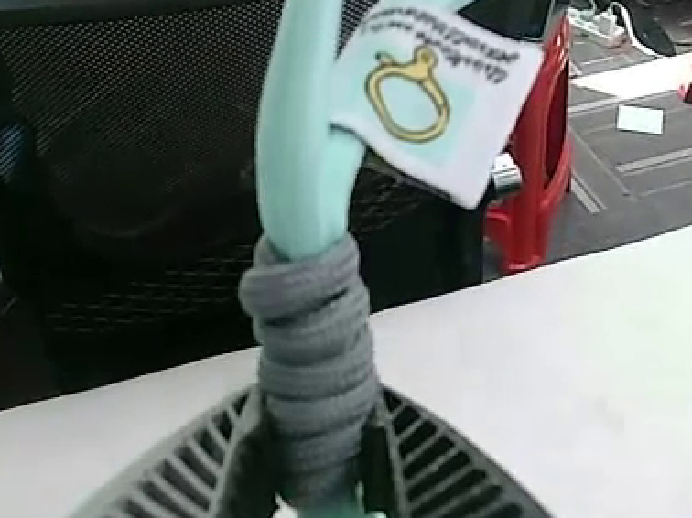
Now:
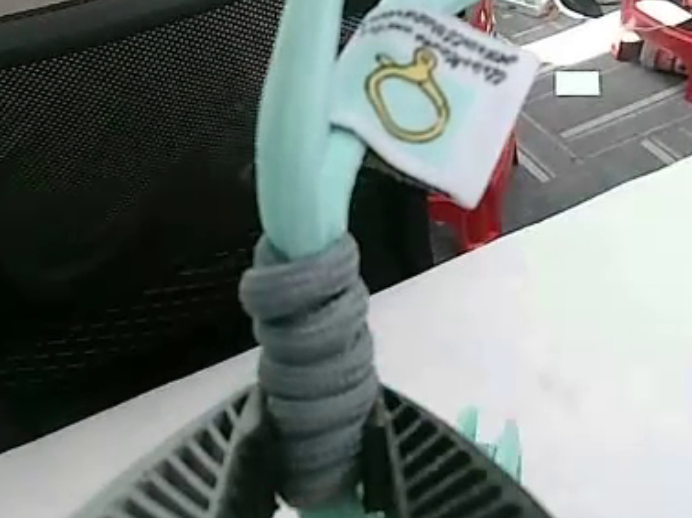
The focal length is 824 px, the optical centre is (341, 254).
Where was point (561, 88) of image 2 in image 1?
[623, 122]
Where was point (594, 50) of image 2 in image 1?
[661, 88]
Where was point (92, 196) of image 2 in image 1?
[155, 160]
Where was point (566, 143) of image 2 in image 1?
[621, 178]
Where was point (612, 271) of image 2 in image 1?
[666, 310]
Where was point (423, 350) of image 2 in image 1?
[465, 360]
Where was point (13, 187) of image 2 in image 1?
[82, 140]
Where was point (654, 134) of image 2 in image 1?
out of view
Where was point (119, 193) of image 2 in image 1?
[182, 161]
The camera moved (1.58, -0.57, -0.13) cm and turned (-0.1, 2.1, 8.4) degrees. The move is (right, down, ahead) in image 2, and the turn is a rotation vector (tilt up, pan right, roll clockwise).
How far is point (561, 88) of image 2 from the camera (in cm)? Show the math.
In image 1: (623, 122)
Lens distortion: small
With the camera's turn undone = (623, 122) rotated by (0.1, -2.1, -8.4) degrees = (568, 85)
Disparity in x = 568 - 561 = 7 px, too small to triangulate
Estimated depth ≈ 213.8 cm
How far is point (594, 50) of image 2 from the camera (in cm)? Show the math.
In image 1: (661, 88)
Lens distortion: small
With the camera's turn undone = (661, 88) rotated by (0.1, -2.1, -8.4) degrees = (600, 46)
Disparity in x = 600 - 594 = 6 px, too small to triangulate
Estimated depth ≈ 223.0 cm
